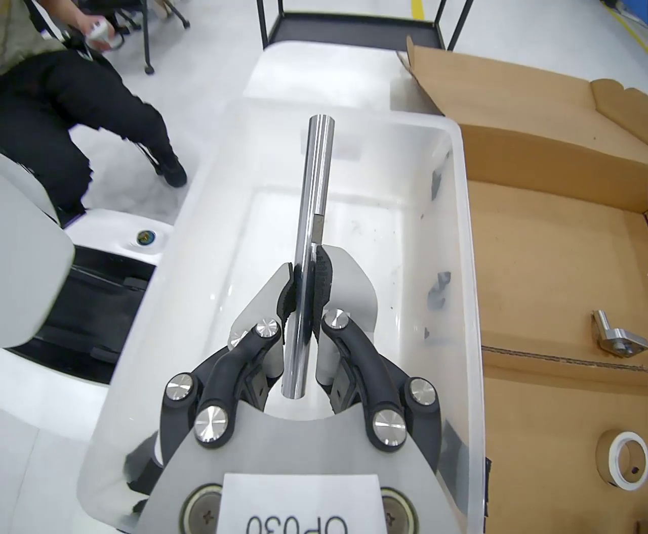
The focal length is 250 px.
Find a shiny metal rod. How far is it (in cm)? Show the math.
Pixel: (315, 177)
Edge pixels: (292, 399), (322, 114)
Apparent size = √((322 - 292)² + (399 - 114)²) = 287 px
Physical size ≈ 14.2 cm
Distance from the camera = focal length · physical size / apparent size = 250 · 14.2 / 287 = 12.4 cm
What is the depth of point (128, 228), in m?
0.611
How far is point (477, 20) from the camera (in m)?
1.690
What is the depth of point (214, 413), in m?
0.060
